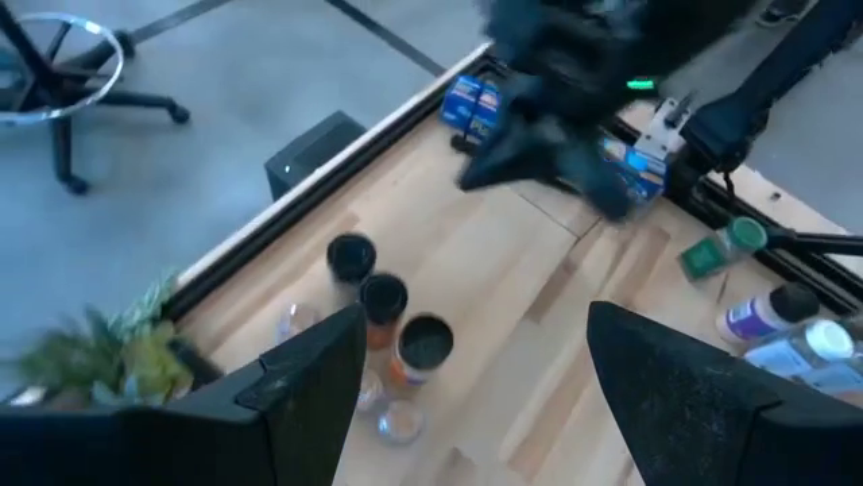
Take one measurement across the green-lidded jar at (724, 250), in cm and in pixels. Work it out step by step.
True size ≈ 4.3 cm
Edges: (715, 233), (731, 263)
Size in pixels = √((731 − 715)² + (263 − 233)²) = 34 px
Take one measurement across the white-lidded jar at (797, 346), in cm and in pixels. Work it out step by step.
True size ≈ 5.6 cm
Edges: (791, 328), (806, 372)
Size in pixels = √((806 − 791)² + (372 − 328)²) = 46 px
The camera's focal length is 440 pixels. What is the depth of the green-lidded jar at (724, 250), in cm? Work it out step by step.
Depth = focal length × true size / size in pixels = 440 × 4.3 / 34 = 55.6 cm
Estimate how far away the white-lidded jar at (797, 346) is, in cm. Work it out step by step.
Depth = focal length × true size / size in pixels = 440 × 5.6 / 46 = 53.6 cm
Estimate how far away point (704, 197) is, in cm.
69.0
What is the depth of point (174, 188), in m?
1.41
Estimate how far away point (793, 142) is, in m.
2.12
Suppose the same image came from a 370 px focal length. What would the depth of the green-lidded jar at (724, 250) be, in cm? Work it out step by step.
Depth = focal length × true size / size in pixels = 370 × 4.3 / 34 = 46.8 cm
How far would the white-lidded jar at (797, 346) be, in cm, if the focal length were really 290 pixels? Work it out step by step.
Depth = focal length × true size / size in pixels = 290 × 5.6 / 46 = 35.3 cm
